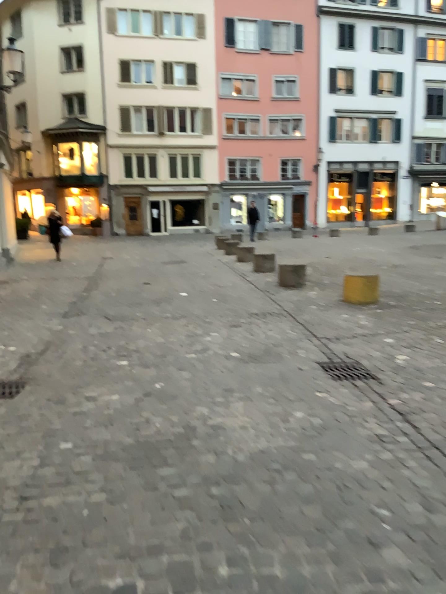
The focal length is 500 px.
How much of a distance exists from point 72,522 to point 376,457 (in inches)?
63.6

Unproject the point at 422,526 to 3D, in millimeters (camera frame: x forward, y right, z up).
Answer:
(2104, 853, -1005)

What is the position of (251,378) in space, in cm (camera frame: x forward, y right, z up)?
(414, 24, -73)

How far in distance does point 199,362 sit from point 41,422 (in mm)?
1632

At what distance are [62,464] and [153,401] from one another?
98 cm

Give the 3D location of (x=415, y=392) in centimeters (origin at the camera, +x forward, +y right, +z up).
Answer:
(377, 148, -78)

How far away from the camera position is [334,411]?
3.43 m

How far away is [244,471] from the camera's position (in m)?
2.57

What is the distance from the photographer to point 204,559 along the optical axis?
6.22 feet

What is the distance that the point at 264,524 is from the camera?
2111 millimetres

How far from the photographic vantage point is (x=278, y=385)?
13.0 feet

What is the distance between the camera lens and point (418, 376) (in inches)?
163

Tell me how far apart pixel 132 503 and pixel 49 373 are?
2.46m

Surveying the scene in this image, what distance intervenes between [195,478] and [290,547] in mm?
693

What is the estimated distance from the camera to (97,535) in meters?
2.08

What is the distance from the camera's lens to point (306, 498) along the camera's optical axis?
2309mm

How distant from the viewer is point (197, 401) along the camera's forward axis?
3.61 metres
